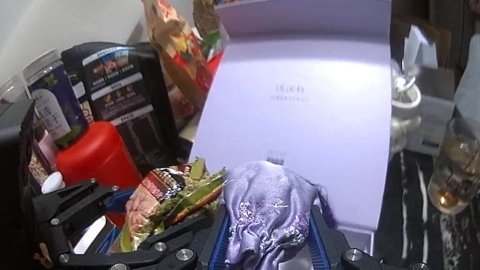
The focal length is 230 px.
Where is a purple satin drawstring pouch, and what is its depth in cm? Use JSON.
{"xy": [269, 202], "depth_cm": 10.6}
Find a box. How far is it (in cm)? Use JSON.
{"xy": [434, 83], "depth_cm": 25.9}
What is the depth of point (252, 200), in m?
0.108
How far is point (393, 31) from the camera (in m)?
0.901
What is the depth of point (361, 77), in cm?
22.4
